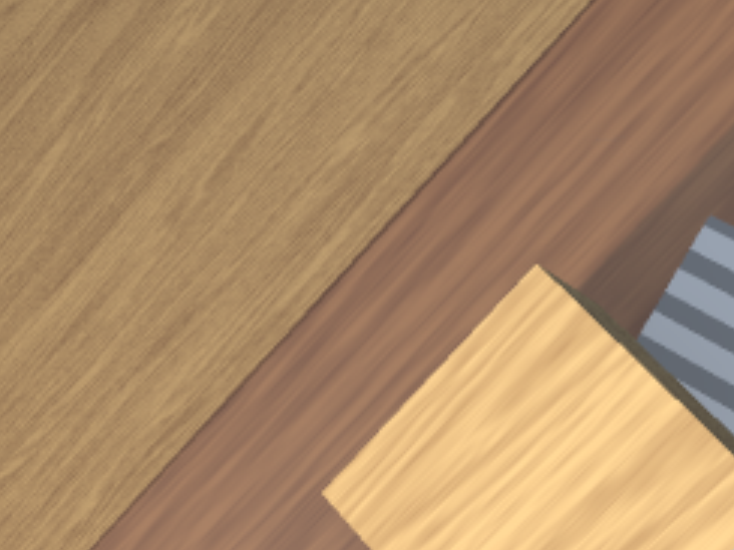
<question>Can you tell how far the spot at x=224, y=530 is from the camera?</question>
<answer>26.4cm</answer>
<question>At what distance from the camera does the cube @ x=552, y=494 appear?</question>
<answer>17.7cm</answer>
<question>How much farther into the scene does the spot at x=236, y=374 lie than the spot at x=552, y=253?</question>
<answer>72.0cm</answer>
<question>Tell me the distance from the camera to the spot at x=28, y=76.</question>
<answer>109.7cm</answer>
